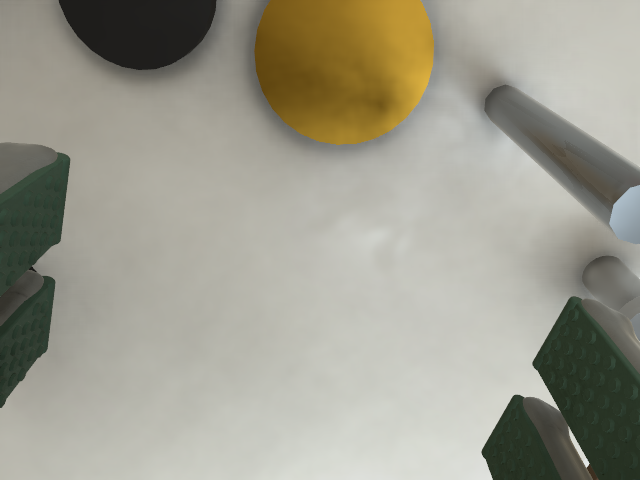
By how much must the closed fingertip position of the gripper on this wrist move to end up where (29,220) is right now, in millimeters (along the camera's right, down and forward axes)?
(-49, -23, -30)

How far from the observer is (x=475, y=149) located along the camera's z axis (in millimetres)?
247

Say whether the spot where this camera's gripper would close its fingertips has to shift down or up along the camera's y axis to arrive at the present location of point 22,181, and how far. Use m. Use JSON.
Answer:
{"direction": "up", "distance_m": 0.029}

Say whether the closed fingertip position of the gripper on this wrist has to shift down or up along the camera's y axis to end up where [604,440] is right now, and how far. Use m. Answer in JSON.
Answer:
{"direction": "down", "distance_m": 0.019}

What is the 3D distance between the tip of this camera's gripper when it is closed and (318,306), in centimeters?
14.8

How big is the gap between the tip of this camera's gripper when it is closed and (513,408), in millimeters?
57

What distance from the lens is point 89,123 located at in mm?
242

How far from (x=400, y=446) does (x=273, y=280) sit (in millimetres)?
126

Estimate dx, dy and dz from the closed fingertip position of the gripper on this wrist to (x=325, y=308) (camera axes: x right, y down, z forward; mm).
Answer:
(7, 15, 147)

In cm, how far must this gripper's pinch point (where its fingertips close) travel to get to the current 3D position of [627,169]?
8.7

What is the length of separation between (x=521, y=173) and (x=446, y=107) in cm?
4.6

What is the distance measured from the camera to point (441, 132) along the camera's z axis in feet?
0.799

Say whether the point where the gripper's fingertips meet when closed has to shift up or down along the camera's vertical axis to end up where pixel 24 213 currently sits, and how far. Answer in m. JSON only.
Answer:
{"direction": "up", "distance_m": 0.024}

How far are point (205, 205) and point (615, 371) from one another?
18.7 centimetres

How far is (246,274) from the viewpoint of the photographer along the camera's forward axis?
0.274 m

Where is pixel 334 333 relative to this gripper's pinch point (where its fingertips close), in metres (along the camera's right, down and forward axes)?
(0.011, 0.028, 0.154)

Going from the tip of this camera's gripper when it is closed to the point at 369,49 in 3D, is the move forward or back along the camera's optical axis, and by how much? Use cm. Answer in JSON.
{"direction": "forward", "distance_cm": 8.2}

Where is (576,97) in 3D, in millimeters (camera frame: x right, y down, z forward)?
(106, -59, 237)

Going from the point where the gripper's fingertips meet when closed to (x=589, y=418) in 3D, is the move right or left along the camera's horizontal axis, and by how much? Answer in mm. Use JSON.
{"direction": "right", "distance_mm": 57}

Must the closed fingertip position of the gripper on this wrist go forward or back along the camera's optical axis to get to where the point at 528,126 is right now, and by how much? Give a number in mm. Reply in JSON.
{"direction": "forward", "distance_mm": 57}
